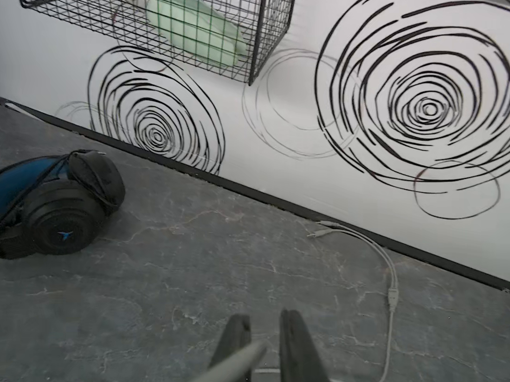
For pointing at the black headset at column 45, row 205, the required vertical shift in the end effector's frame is down.
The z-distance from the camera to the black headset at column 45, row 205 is 40.7 cm.
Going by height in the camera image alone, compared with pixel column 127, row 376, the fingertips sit higher.
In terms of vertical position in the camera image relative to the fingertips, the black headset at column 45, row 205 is further up.
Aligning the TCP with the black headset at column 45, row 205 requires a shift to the left.
